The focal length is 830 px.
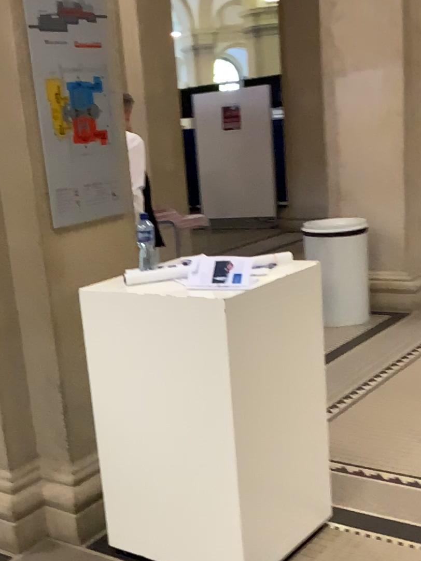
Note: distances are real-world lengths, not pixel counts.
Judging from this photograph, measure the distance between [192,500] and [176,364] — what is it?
0.47 metres

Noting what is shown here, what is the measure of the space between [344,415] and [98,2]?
2.27 meters

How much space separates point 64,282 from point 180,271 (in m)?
0.49

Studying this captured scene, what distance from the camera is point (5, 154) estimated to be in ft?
9.70

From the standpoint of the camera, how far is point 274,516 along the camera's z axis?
276 centimetres

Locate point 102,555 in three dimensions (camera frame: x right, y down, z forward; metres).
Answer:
(-0.39, 1.00, 2.95)

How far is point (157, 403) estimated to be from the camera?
8.75 ft

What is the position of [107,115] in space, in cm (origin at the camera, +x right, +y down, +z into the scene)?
(-40, -63, 322)

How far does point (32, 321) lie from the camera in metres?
3.02

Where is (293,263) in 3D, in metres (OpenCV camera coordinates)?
(0.28, -0.06, 2.81)

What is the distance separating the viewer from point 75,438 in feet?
10.2

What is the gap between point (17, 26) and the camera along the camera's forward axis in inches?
113

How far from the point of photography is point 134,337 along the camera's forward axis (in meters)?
2.67

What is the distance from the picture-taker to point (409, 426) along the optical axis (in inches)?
158

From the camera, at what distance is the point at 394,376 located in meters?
4.74
